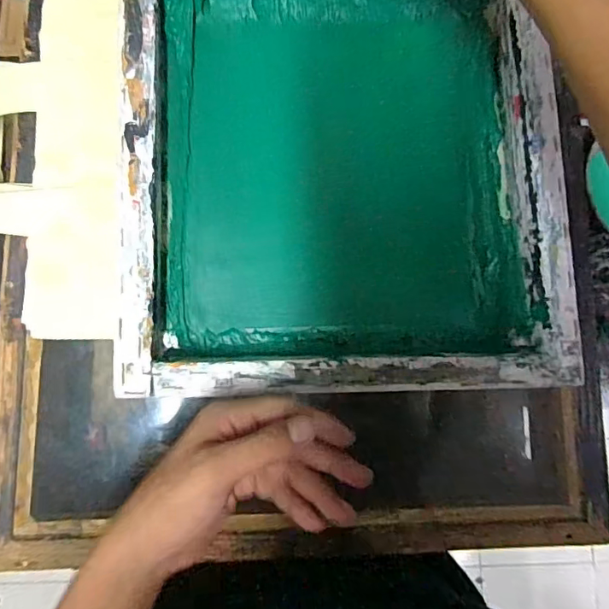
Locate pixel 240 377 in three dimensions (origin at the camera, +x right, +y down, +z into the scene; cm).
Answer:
(-4.7, 4.8, 36.7)

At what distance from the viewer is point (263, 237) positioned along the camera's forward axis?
1.327ft

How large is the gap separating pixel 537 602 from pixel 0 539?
4.614ft

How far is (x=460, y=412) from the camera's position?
502 mm

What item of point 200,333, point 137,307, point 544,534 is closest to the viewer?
point 137,307

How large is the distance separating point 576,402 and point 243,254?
31.0 centimetres

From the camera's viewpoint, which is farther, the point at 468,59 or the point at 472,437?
the point at 472,437

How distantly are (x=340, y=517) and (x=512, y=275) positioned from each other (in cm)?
23.5

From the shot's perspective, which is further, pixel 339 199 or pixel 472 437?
pixel 472 437

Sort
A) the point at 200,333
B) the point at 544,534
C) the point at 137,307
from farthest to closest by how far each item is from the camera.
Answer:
the point at 544,534, the point at 200,333, the point at 137,307

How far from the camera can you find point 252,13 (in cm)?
38.3

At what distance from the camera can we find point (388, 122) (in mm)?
416

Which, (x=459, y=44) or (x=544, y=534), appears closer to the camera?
(x=459, y=44)

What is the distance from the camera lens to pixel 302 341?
40.5cm

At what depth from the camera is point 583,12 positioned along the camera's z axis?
0.806ft

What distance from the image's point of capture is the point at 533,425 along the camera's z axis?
0.471 meters

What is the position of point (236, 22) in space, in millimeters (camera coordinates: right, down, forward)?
(-59, -244, 383)

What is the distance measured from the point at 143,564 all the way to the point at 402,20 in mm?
446

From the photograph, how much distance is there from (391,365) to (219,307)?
0.139 metres

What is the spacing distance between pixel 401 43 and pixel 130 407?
0.443 m

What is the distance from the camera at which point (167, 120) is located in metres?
0.379

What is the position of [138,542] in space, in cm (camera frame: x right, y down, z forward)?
(-9.6, 13.2, 30.7)

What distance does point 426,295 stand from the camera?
0.426m
